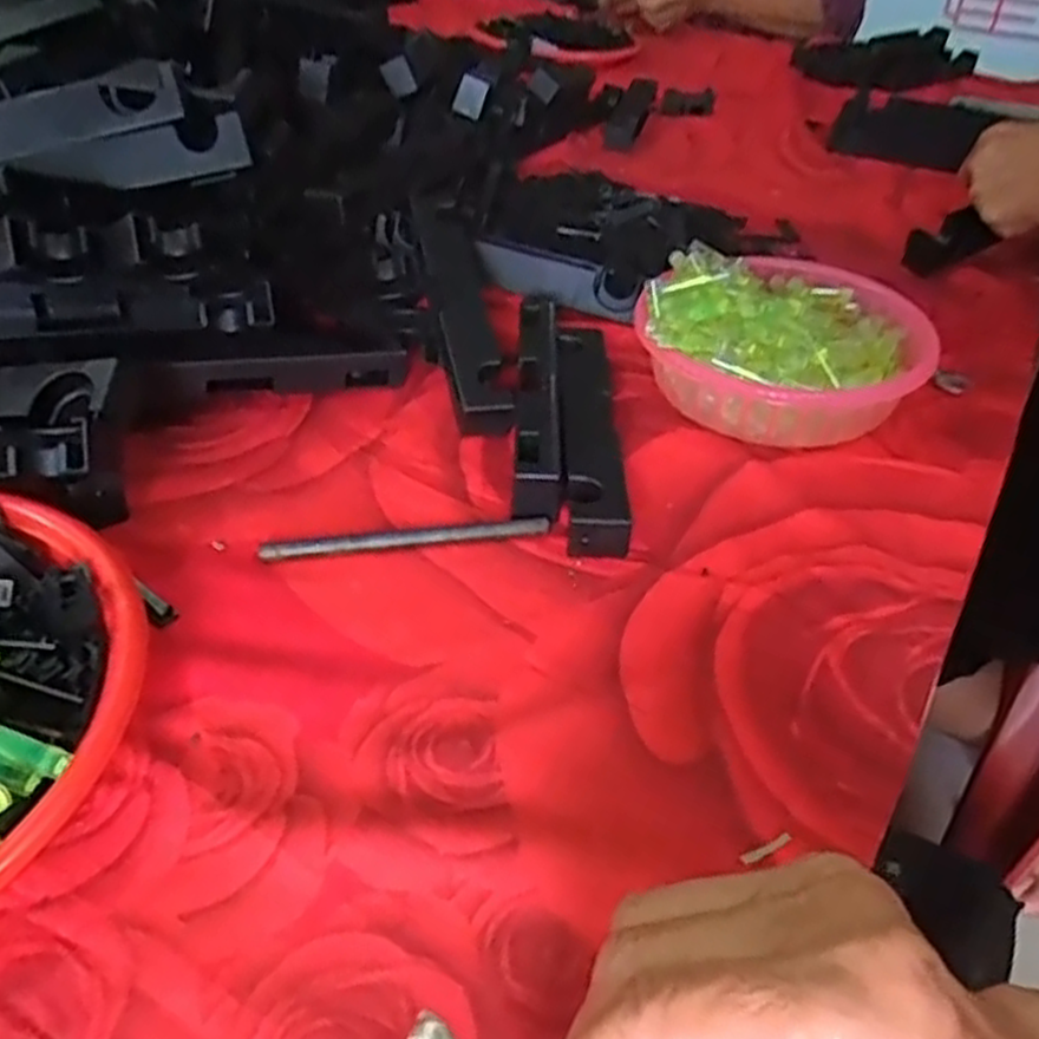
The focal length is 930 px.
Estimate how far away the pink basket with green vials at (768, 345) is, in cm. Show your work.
Edges: (634, 319), (936, 371)
Physical size ~ 18.5 cm
Size in pixels = sqrt((936 - 634)**2 + (371 - 319)**2) = 306 px
Distance from the camera = focal length * physical size / size in pixels = 930 * 18.5 / 306 = 56.2 cm
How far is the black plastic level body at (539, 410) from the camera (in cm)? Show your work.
Edges: (545, 298), (535, 519)
Physical size ~ 12.7 cm
Size in pixels = sqrt((545 - 535)**2 + (519 - 298)**2) = 221 px
Distance from the camera = focal length * physical size / size in pixels = 930 * 12.7 / 221 = 53.4 cm
